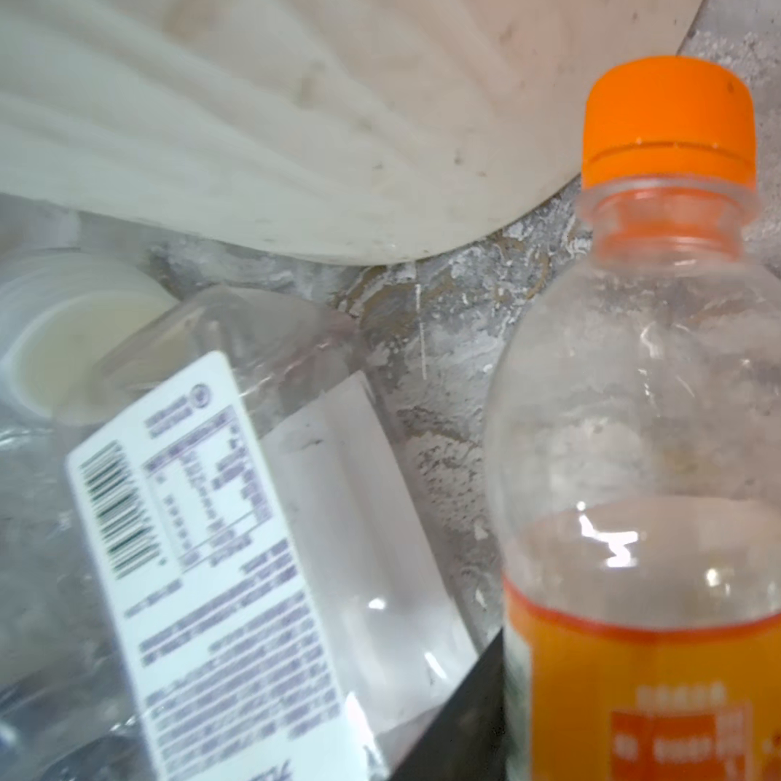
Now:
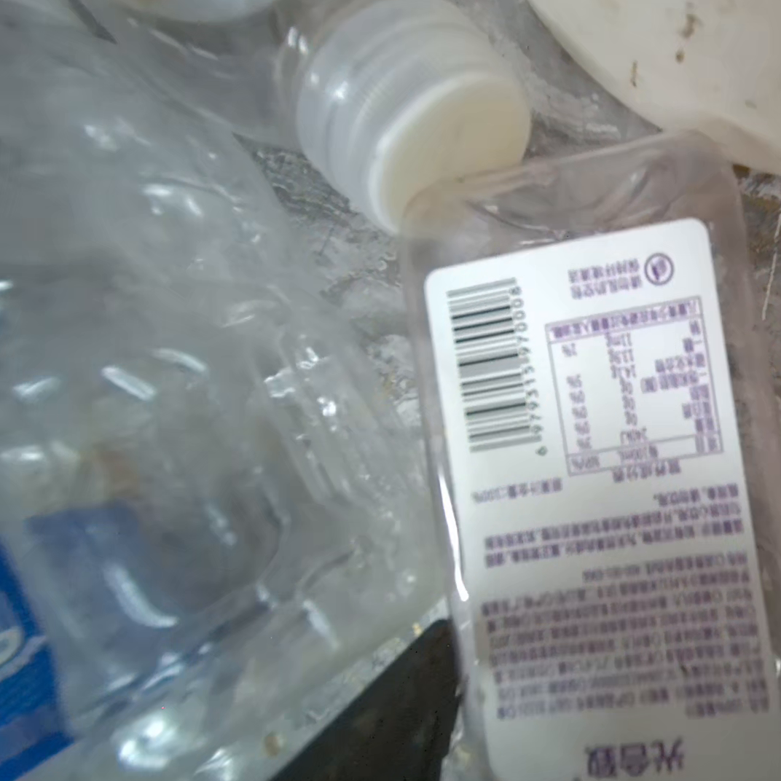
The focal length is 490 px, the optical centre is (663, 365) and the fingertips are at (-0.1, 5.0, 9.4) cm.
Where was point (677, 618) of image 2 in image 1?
[273, 660]
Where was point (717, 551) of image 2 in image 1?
[287, 595]
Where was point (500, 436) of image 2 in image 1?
[134, 561]
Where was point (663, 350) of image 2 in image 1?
[218, 454]
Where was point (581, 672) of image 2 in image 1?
[218, 729]
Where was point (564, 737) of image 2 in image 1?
out of view
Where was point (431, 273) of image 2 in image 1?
[69, 455]
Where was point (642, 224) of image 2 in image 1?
[182, 368]
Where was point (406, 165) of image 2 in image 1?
[39, 374]
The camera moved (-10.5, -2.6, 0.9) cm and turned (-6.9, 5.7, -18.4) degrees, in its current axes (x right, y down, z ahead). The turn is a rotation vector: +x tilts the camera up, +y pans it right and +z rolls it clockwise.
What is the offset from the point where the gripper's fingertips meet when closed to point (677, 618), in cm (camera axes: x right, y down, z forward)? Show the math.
Same point in image 1: (273, 660)
Lens distortion: small
With the camera's turn undone = (273, 660) rotated by (6.9, -5.7, 18.4) degrees = (139, 461)
Disparity in x = 139 - 677 = -538 px
Pixels from centre = 139 - 663 = -524 px
Depth = (focal length * move right - pixels from centre * move ahead) / disparity = (490 * (-10.5) - (-524) * 0.9) / (-538) = (-5145 - (-471.6)) / (-538) = -4673.4 / (-538) = 8.7 cm
Right of the camera: about 0.3 cm
Down from the camera: about 4.2 cm
From the fingertips = (right, down, depth) - fingertips = (0.3, 4.2, 8.7) - (-0.1, 5.0, 9.4) = (0.4, -0.8, -0.7) cm
Would the fingertips close on that exact spot? maybe
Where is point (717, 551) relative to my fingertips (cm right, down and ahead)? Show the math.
Same point in image 1: (287, 595)
Lens distortion: small
With the camera's turn undone = (287, 595) rotated by (6.9, -5.7, 18.4) degrees = (170, 402)
Disparity in x = 170 - 717 = -547 px
Pixels from centre = 170 - 663 = -493 px
Depth = (focal length * move right - pixels from centre * move ahead) / disparity = (490 * (-10.5) - (-493) * 0.9) / (-547) = (-5145 - (-443.7)) / (-547) = -4701.3 / (-547) = 8.6 cm
Right of the camera: about 1.0 cm
Down from the camera: about 3.1 cm
From the fingertips = (right, down, depth) - fingertips = (1.0, 3.1, 8.6) - (-0.1, 5.0, 9.4) = (1.1, -1.9, -0.8) cm
Would the fingertips close on that exact spot? no
